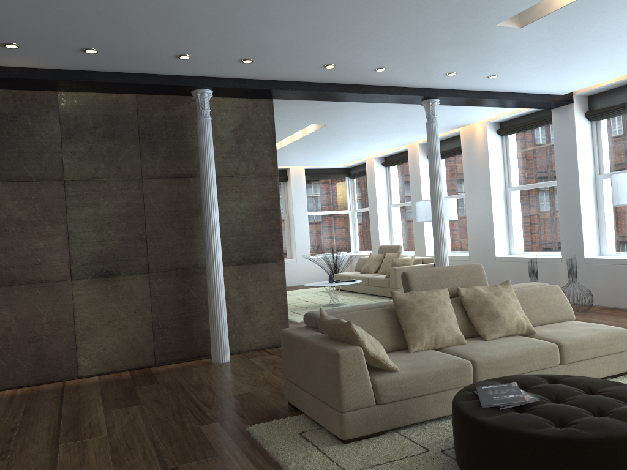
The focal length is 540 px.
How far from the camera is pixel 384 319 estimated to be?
406 cm

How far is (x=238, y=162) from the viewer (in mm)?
6184

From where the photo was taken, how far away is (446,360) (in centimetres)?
364

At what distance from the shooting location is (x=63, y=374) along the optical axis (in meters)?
5.41

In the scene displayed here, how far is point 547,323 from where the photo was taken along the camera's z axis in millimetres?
4596

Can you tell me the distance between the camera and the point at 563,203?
800 centimetres

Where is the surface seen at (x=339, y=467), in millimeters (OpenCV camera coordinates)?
(141, 1259, 2933)

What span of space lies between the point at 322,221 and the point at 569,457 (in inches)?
481

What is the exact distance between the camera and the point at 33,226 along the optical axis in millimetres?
5341

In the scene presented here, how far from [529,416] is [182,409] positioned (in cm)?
267

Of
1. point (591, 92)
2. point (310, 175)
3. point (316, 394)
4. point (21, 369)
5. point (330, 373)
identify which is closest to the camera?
point (330, 373)

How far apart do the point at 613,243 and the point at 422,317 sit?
505cm

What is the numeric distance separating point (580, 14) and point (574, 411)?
3.54 meters

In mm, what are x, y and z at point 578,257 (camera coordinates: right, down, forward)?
(3823, 322, 7821)

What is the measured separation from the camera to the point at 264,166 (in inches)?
248

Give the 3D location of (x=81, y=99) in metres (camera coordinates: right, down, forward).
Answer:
(-2.37, -1.38, 5.54)

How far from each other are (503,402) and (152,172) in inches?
171

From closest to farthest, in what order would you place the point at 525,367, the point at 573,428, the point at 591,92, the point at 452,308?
the point at 573,428, the point at 525,367, the point at 452,308, the point at 591,92

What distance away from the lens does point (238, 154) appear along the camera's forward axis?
20.3ft

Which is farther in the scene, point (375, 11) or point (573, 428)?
point (375, 11)

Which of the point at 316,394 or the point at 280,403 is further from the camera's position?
the point at 280,403

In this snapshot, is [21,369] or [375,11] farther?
[21,369]

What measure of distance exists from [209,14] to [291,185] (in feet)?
31.7
